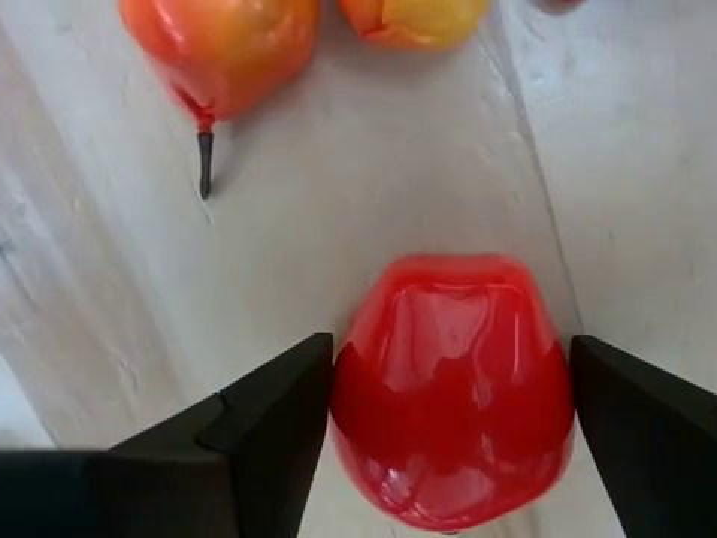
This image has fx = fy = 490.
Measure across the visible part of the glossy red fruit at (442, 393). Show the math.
Physical size ~ 4.9 cm
Edge pixels: (332, 393), (571, 393)
Apparent size = 571 - 332 = 239 px
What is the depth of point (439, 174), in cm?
10.3
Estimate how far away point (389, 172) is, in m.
0.103
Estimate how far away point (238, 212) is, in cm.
10.6
